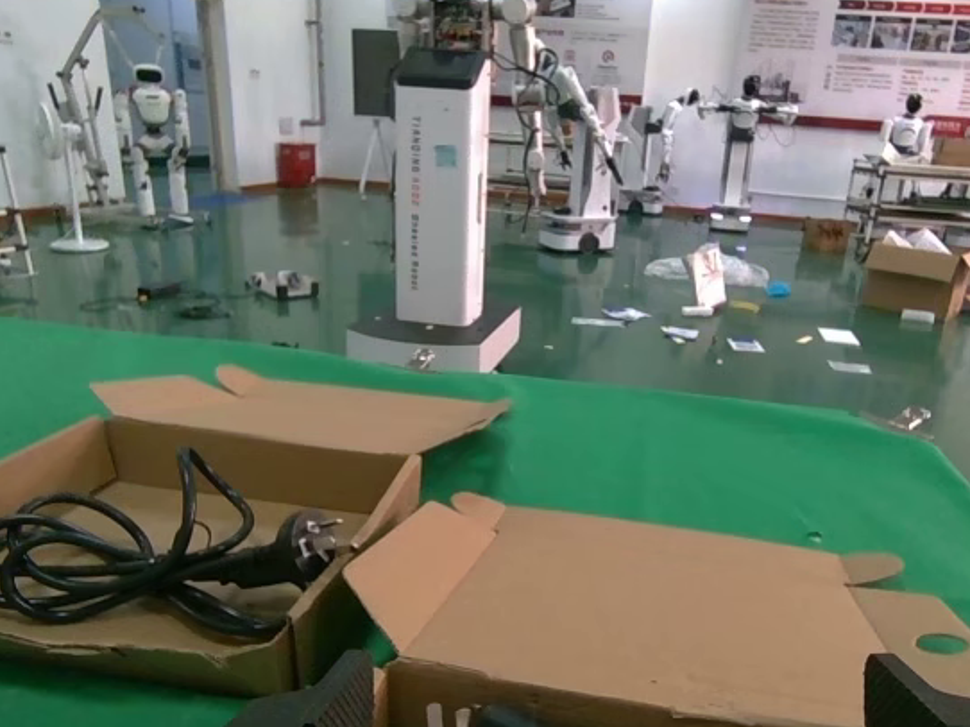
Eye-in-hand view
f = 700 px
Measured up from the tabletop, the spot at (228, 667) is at 0.020 meters.
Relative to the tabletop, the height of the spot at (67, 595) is 0.000 meters.
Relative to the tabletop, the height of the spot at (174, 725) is 0.000 meters.
